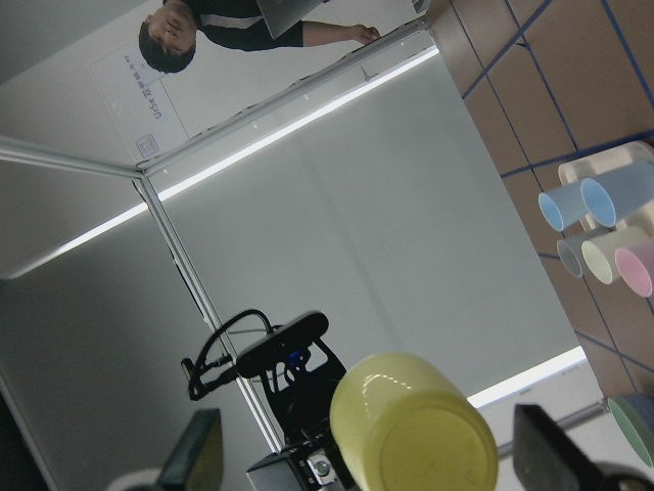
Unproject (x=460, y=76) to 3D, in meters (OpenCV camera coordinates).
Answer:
(0.341, -0.439, 1.234)

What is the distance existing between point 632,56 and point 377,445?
630 millimetres

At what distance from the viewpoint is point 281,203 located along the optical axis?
2.500 metres

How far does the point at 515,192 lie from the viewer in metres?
1.265

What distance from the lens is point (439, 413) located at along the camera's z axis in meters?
0.200

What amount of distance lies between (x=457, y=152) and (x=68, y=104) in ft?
6.890

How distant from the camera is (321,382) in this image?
1.189 feet

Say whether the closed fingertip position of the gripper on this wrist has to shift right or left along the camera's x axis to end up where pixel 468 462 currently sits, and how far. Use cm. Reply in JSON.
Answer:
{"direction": "right", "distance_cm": 4.6}

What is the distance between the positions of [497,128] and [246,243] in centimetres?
163.4

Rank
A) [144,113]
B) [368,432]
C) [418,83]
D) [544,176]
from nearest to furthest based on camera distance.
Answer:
[368,432]
[544,176]
[418,83]
[144,113]

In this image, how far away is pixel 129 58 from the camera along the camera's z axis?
2.547 m

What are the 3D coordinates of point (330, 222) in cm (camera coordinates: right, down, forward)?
(0.7, -12.0, 248.3)

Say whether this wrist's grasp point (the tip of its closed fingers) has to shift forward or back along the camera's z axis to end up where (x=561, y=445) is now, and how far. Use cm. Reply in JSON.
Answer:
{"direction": "back", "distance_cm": 4.2}

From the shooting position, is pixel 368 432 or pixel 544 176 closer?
pixel 368 432

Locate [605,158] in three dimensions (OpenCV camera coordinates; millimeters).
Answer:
(447, -142, 767)

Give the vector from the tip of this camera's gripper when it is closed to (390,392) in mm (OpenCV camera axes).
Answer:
(17, 10, 59)

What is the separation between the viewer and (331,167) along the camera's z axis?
8.090 feet

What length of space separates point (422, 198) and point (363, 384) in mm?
2256

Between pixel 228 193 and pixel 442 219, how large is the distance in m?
1.129

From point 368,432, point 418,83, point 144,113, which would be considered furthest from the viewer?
point 144,113

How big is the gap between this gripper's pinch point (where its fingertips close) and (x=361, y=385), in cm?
8.9

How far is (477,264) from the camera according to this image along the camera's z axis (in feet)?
7.964

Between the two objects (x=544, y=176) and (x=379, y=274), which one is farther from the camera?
(x=379, y=274)

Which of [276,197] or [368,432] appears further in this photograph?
[276,197]

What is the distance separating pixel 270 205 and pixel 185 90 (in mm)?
765

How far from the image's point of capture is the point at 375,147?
8.005 ft

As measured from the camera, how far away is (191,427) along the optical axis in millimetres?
134
